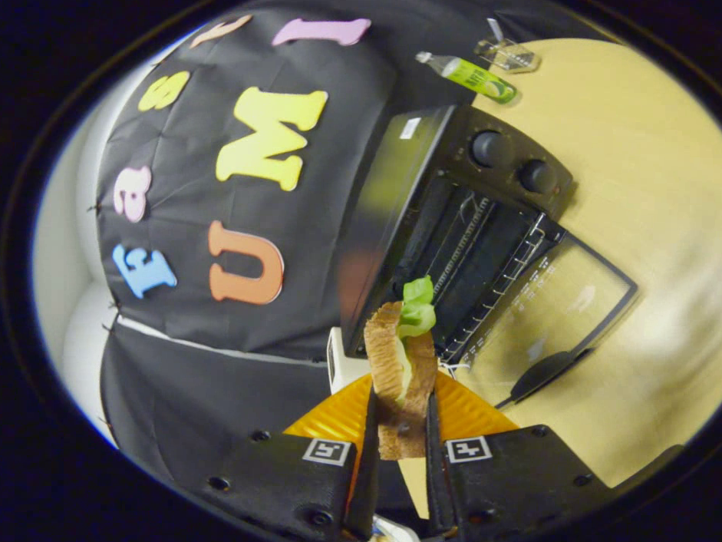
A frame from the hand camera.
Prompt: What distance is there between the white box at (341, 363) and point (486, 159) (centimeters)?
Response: 51.0 centimeters.

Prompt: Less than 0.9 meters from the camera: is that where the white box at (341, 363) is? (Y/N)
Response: Y.

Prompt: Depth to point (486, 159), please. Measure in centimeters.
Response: 16.6 centimeters.

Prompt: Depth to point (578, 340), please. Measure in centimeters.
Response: 18.1 centimeters.

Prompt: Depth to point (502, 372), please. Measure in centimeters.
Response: 27.8 centimeters.

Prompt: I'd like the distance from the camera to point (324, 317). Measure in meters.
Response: 0.850 meters.

